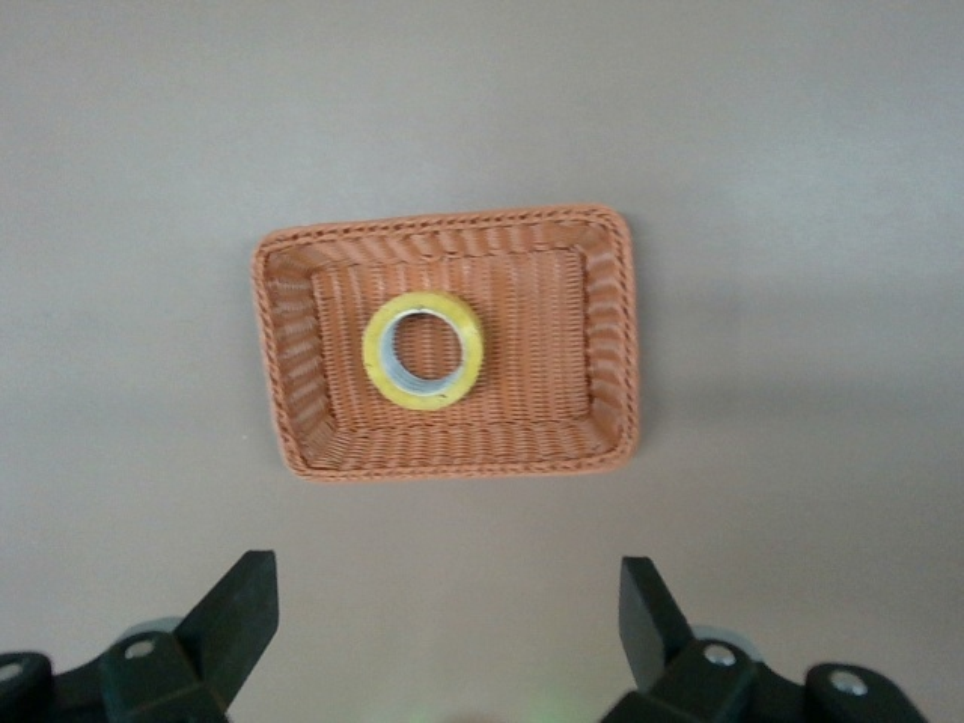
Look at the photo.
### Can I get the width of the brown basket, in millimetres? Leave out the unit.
244

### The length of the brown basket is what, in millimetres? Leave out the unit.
346

